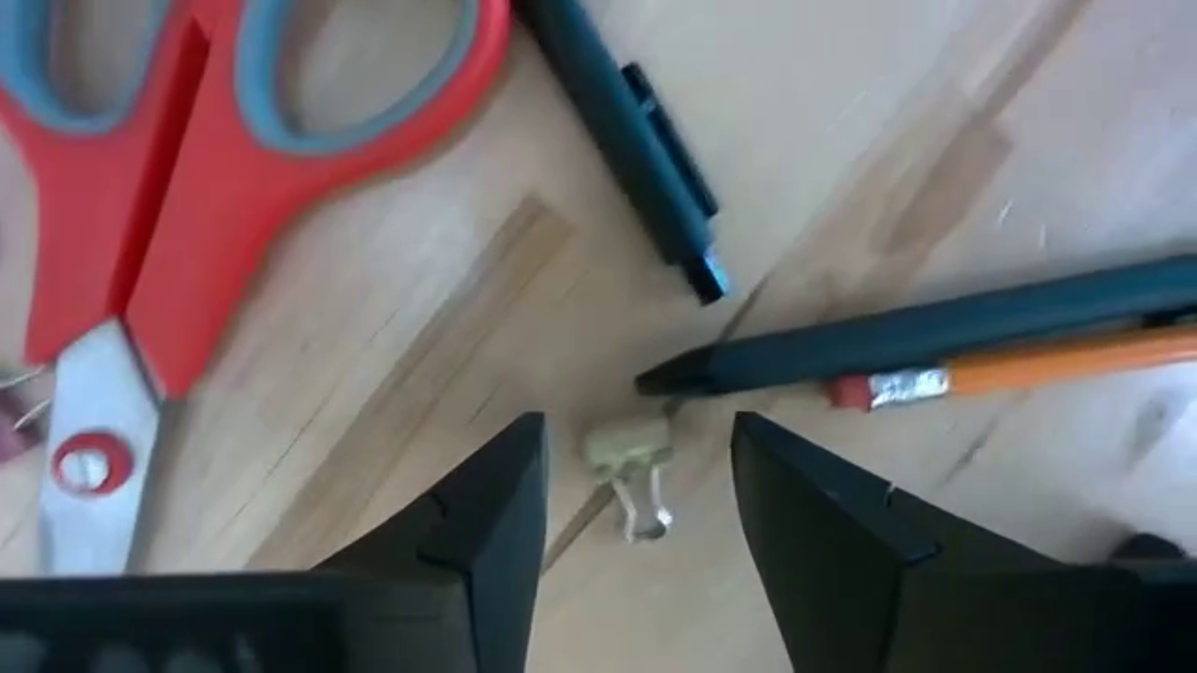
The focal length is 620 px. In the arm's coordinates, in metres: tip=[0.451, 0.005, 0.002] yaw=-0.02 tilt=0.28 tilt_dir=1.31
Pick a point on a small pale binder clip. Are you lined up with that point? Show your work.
Small pale binder clip: pixel (631, 460)
Spot straight below the gripper: (653, 436)
Error right in the image ≈ -0.004 m
Error up in the image ≈ -0.004 m
Image right, in the arm's axes = (cos(yaw), sin(yaw)) = (cos(-0.02), sin(-0.02)) = (1.000, -0.020)
Image up, in the arm's axes = (-sin(yaw), cos(yaw)) = (0.020, 1.000)
Move = error right × image right + error up × image up = -0.004 × (1.000, -0.020) + (-0.004) × (0.020, 1.000) = (-0.004, -0.004) m
New position = tip + move = (0.451, 0.005) + (-0.004, -0.004) = (0.447, 0.001) m
Distance to move = √((-0.004)² + (-0.004)²) = 0.006 m
Lined up (within 0.02 m)? 0.006 < 0.02, so yes
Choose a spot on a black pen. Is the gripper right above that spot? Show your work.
Black pen: pixel (936, 333)
Spot straight below the gripper: (653, 436)
Error right in the image ≈ 0.051 m
Error up in the image ≈ 0.020 m
Image right, in the arm's axes = (cos(yaw), sin(yaw)) = (cos(-0.02), sin(-0.02)) = (1.000, -0.020)
Image up, in the arm's axes = (-sin(yaw), cos(yaw)) = (0.020, 1.000)
Move = error right × image right + error up × image up = 0.051 × (1.000, -0.020) + 0.020 × (0.020, 1.000) = (0.051, 0.019) m
New position = tip + move = (0.451, 0.005) + (0.051, 0.019) = (0.502, 0.024) m
Distance to move = √(0.051² + 0.019²) = 0.054 m
Lined up (within 0.02 m)? 0.054 ≥ 0.02, so no
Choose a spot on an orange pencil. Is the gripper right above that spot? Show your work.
Orange pencil: pixel (1048, 367)
Spot straight below the gripper: (653, 436)
Error right in the image ≈ 0.074 m
Error up in the image ≈ 0.013 m
Image right, in the arm's axes = (cos(yaw), sin(yaw)) = (cos(-0.02), sin(-0.02)) = (1.000, -0.020)
Image up, in the arm's axes = (-sin(yaw), cos(yaw)) = (0.020, 1.000)
Move = error right × image right + error up × image up = 0.074 × (1.000, -0.020) + 0.013 × (0.020, 1.000) = (0.074, 0.012) m
New position = tip + move = (0.451, 0.005) + (0.074, 0.012) = (0.525, 0.017) m
Distance to move = √(0.074² + 0.012²) = 0.075 m
Lined up (within 0.02 m)? 0.075 ≥ 0.02, so no
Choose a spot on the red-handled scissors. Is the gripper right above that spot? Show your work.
Red-handled scissors: pixel (208, 208)
Spot straight below the gripper: (653, 436)
Error right in the image ≈ -0.072 m
Error up in the image ≈ 0.040 m
Image right, in the arm's axes = (cos(yaw), sin(yaw)) = (cos(-0.02), sin(-0.02)) = (1.000, -0.020)
Image up, in the arm's axes = (-sin(yaw), cos(yaw)) = (0.020, 1.000)
Move = error right × image right + error up × image up = -0.072 × (1.000, -0.020) + 0.040 × (0.020, 1.000) = (-0.071, 0.041) m
New position = tip + move = (0.451, 0.005) + (-0.071, 0.041) = (0.380, 0.046) m
Distance to move = √((-0.071)² + 0.041²) = 0.082 m
Lined up (within 0.02 m)? 0.082 ≥ 0.02, so no
